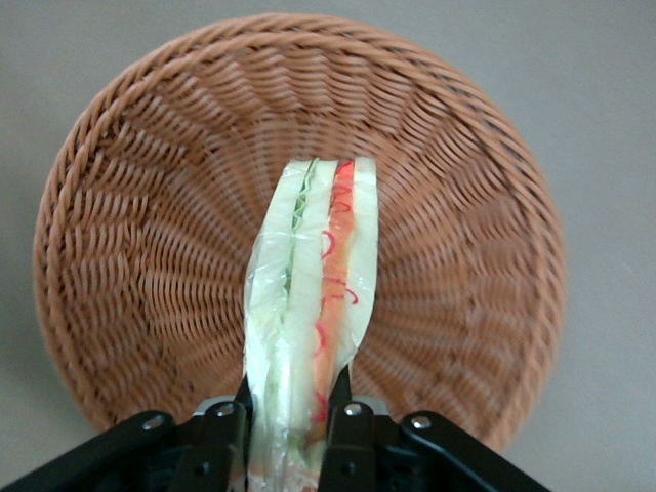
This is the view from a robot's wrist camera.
From the camera, how far is the spot at pixel (x=381, y=192)?
1: 537 mm 2: 112 mm 3: 245 mm 4: 51 mm
3
Of the two, the basket at (x=154, y=257) and the sandwich at (x=308, y=297), which is closest to the camera?
1: the sandwich 2: the basket
1
What's the spatial distance between the sandwich at (x=308, y=297) and the basket at (x=154, y=257)?
1: 162 mm 2: 86 mm 3: 305 mm
1
The spot at pixel (x=409, y=144) is how far from the spot at pixel (x=381, y=192)?
1: 33 mm 2: 49 mm
1
Determine whether the spot at pixel (x=245, y=49) is positioned farther from the camera than the spot at pixel (x=409, y=144).
1: Yes 2: No
2
